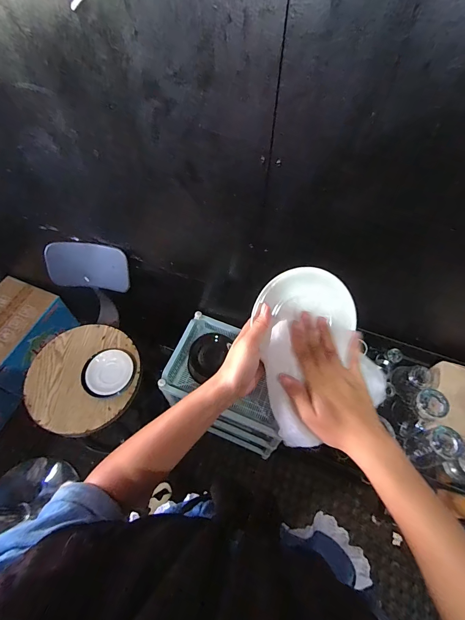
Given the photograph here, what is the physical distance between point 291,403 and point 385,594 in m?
0.349

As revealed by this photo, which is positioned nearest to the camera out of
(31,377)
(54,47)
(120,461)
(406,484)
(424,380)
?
(406,484)

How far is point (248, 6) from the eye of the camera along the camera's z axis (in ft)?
1.269

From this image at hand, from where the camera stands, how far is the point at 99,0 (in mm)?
431

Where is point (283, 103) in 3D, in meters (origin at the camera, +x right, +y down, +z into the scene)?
(0.075, -0.302, 0.468)

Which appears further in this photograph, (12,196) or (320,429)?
(12,196)

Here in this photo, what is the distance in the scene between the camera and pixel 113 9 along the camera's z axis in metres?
0.435

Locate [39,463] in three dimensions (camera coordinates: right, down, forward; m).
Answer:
(-0.832, 0.662, 1.380)

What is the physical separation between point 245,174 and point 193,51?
19.9cm

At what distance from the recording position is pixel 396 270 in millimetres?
738

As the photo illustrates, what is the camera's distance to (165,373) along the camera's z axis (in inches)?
38.11

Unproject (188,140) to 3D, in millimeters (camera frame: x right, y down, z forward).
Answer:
(-78, -302, 570)

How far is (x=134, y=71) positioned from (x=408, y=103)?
0.406m

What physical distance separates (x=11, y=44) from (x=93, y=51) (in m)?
0.162

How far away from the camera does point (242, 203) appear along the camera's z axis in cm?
64.8

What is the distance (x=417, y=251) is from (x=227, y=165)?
44.9 centimetres

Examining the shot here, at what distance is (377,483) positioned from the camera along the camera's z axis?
0.330 m

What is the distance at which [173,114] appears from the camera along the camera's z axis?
0.534 meters

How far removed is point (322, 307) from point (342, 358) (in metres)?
0.068

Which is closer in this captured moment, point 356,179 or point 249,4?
point 249,4

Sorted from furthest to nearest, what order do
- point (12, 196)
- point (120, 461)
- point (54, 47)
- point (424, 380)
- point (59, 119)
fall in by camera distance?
1. point (12, 196)
2. point (424, 380)
3. point (59, 119)
4. point (54, 47)
5. point (120, 461)

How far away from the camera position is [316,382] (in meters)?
0.377
